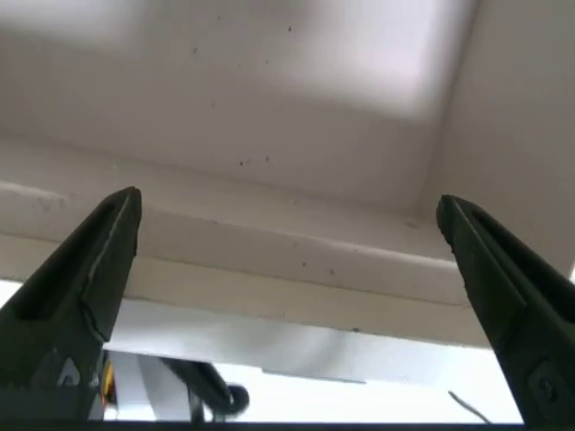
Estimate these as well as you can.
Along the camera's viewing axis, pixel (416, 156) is 28.7 cm out.
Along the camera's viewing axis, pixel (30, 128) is 24.8 cm out.
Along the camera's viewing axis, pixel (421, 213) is 28.0 cm out.
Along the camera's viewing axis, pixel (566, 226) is 17.4 cm out.
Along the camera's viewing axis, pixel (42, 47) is 23.8 cm out.
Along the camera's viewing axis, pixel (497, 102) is 22.9 cm out.
